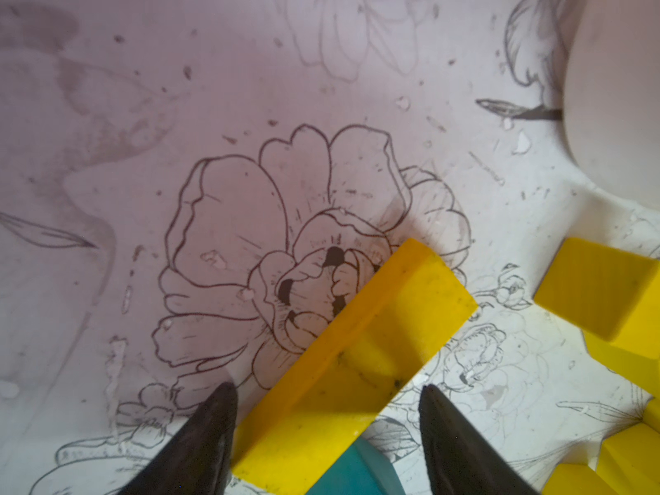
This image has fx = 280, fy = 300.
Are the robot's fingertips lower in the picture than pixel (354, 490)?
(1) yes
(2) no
(2) no
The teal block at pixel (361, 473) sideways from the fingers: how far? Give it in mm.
right: 11 mm
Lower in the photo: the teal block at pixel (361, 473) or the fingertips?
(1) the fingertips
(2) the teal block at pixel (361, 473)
(2) the teal block at pixel (361, 473)
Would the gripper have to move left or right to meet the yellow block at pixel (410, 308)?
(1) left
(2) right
(2) right
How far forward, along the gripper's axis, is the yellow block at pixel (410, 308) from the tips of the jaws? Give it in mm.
7 mm
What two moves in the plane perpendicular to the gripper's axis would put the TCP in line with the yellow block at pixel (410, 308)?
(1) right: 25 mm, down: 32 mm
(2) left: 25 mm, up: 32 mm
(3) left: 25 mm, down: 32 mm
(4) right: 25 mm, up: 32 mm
(4) right: 25 mm, up: 32 mm
